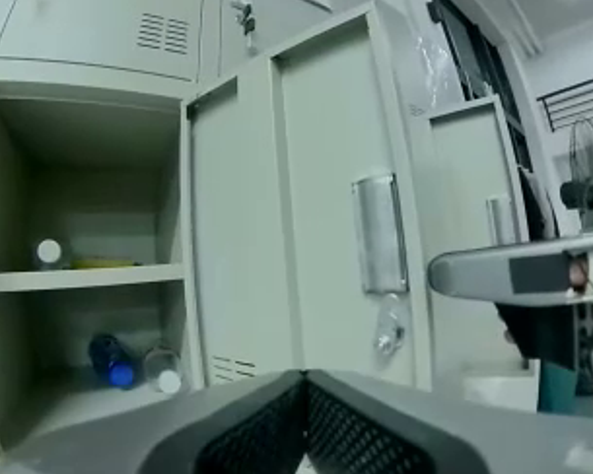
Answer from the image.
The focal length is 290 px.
### distance camera the spot at pixel (113, 148)
Round it.
19 inches, roughly.

### Find the distance between the spot at pixel (269, 171) and the camera. Round it.
Its depth is about 11 inches.

### closer to camera: the spot at pixel (267, 204) or the spot at pixel (504, 47)?
I'd say the spot at pixel (267, 204).

### Straight-line distance, the spot at pixel (267, 204) to the spot at pixel (504, 47)? Round it.
Estimated: 248 inches.

### Are the camera and the spot at pixel (140, 94) less than 6 inches apart?
No

### Can you tell how far the spot at pixel (269, 185) is from the camera? Round it.
11 inches, roughly.

### Estimate how far the spot at pixel (140, 94) lies from the spot at pixel (113, 148) in the physical scene. Round it.
Just about 9 inches.

### Tell me the distance between the camera and the spot at pixel (352, 6). Round it.
22 inches from the camera.

